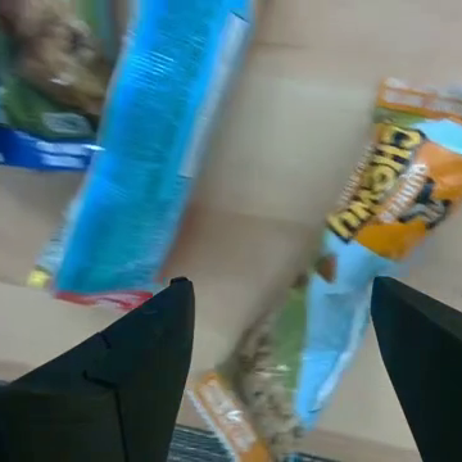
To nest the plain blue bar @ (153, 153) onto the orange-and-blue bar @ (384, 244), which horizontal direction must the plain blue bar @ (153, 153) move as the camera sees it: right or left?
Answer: Right
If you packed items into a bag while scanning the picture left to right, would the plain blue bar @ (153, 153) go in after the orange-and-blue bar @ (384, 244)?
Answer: No
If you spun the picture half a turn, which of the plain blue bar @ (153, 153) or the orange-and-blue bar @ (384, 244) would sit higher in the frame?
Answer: The orange-and-blue bar
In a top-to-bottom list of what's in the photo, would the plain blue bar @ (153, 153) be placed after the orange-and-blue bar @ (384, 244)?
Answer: No
